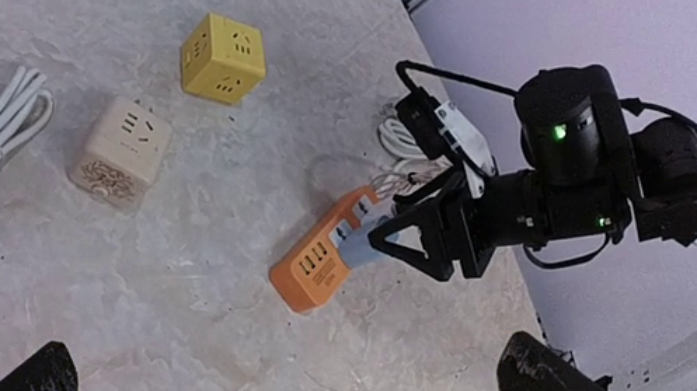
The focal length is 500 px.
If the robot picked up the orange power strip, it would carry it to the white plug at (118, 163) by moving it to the left in the frame.
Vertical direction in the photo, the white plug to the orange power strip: down.
